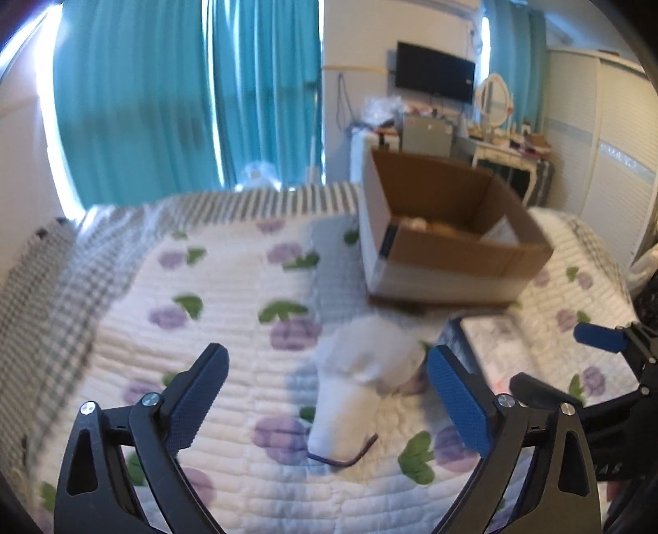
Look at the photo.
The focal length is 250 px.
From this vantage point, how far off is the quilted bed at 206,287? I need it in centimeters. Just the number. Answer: 28
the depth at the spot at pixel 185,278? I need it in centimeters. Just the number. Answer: 28
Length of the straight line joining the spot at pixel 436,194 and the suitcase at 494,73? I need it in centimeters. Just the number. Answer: no suitcase in this image
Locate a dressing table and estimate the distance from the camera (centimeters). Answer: 506,152, 144cm
